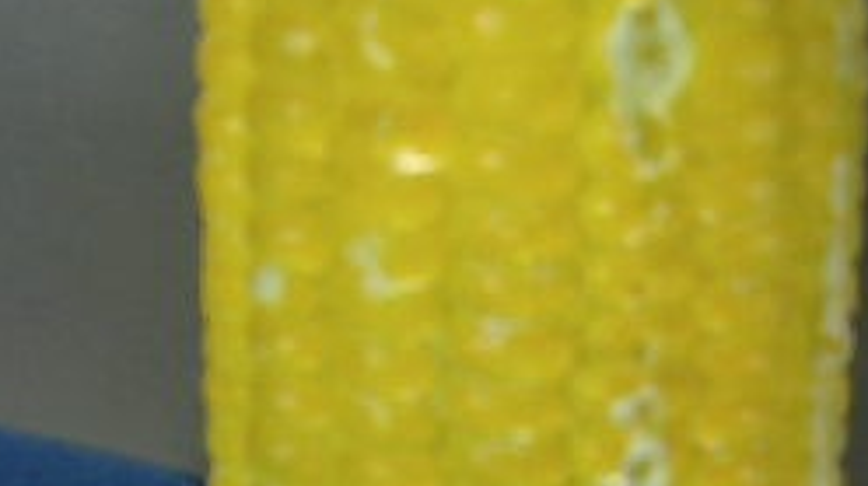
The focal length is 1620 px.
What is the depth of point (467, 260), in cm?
10.6
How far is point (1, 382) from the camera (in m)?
0.164
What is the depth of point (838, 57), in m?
0.109
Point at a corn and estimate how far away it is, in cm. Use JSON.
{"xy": [537, 19], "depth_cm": 10.3}
